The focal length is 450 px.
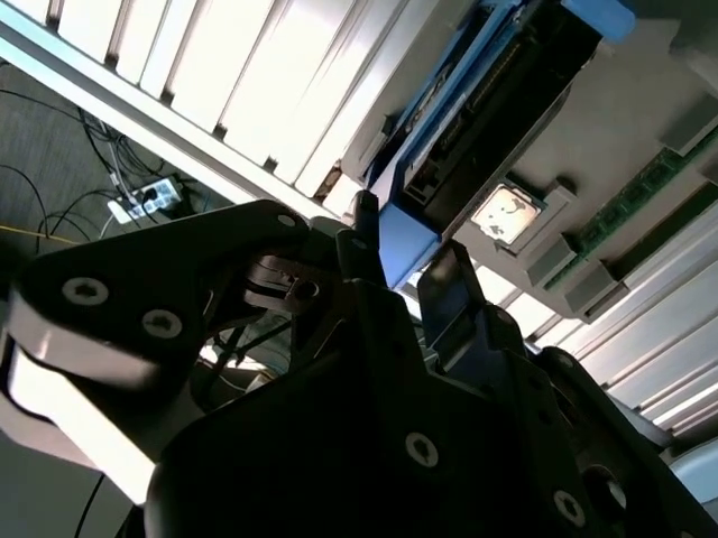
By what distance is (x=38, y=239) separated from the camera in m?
1.393

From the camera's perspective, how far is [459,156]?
0.131 m

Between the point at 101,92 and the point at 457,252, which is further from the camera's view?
the point at 101,92

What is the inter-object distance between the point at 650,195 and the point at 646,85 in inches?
2.41

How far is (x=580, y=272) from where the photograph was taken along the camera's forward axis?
1.000 feet

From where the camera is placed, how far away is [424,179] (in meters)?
0.137

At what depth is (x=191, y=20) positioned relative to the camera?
26.4 cm

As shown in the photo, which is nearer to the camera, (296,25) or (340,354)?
(340,354)

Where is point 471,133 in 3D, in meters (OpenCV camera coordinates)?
(0.033, -0.038, 0.128)

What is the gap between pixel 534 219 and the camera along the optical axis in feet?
0.923

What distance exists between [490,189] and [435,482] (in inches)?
3.98

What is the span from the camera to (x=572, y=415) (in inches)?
4.20

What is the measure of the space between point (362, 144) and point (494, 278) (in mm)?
138

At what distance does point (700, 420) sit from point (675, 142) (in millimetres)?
258

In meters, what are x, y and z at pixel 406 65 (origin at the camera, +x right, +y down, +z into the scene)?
(0.029, -0.117, 0.257)

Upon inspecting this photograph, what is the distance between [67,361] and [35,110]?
1.440 m

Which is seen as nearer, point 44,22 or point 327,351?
point 327,351

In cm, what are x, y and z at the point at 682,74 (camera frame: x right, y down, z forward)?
(17.8, -10.6, 24.1)

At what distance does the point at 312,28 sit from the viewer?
258 mm

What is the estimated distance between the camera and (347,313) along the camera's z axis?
0.299 ft

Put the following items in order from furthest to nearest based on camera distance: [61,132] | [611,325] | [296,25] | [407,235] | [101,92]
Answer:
[61,132] > [611,325] > [101,92] > [296,25] > [407,235]

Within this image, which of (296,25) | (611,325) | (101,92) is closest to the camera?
(296,25)

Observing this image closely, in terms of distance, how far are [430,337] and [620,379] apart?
303 mm
